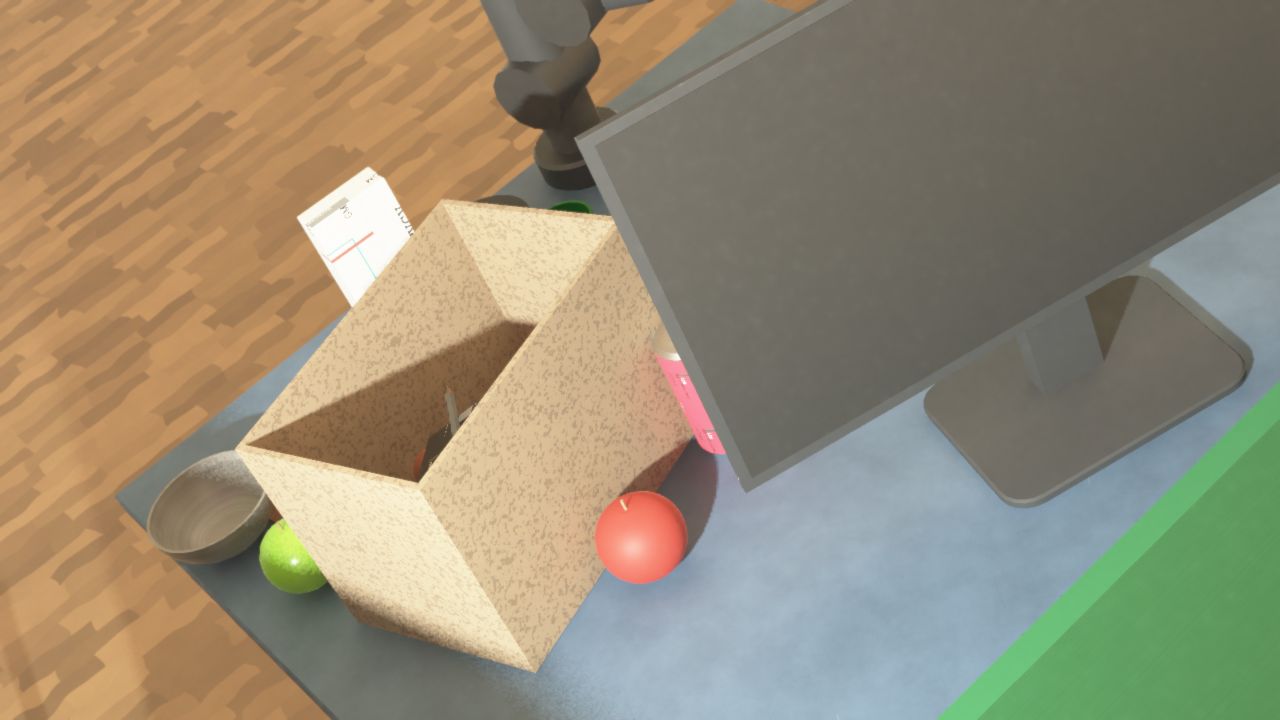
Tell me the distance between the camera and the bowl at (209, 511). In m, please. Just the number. 1.86
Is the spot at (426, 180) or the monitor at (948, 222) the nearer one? monitor at (948, 222)
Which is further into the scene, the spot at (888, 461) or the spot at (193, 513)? spot at (193, 513)
